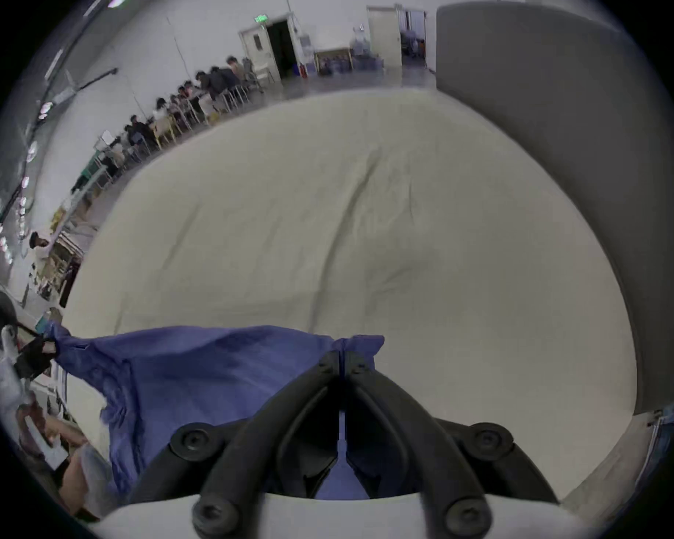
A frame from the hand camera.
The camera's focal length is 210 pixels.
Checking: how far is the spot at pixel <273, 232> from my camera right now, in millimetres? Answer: Around 330 mm.
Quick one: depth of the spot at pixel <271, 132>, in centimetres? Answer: Around 58.7 cm.
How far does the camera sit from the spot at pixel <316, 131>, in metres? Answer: Around 0.521 m.
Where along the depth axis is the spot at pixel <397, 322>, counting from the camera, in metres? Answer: Around 0.229 m.
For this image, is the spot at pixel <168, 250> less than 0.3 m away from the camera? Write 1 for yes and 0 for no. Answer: 0
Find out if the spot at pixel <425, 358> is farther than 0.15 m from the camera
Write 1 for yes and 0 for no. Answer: 1
